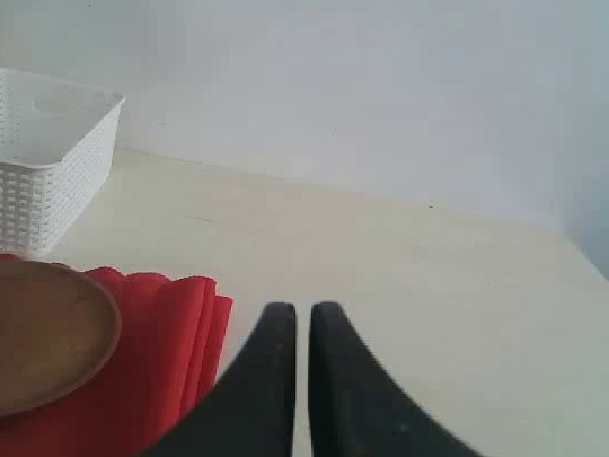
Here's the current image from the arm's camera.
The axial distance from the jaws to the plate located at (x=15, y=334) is 0.211 meters.
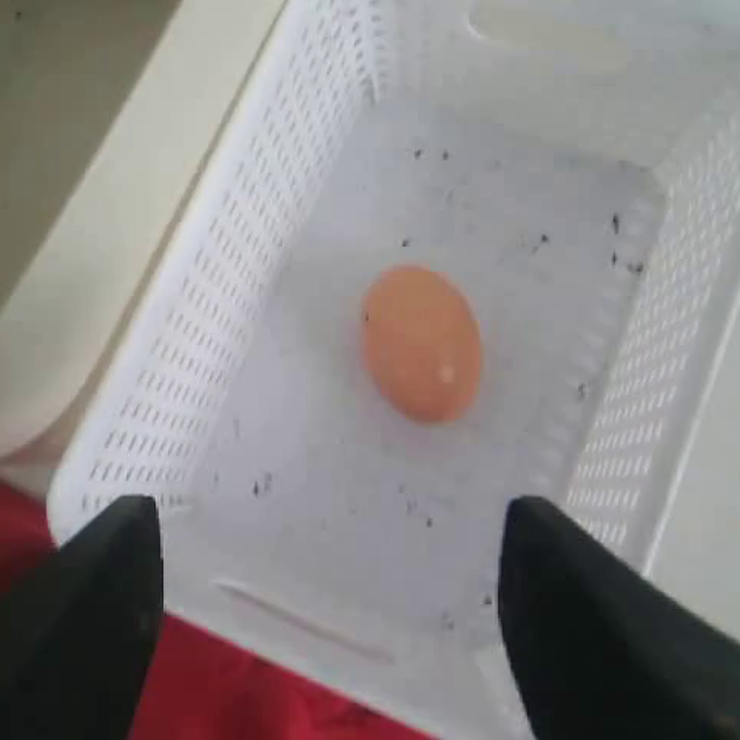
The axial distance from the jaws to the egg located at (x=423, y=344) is 0.161 meters.
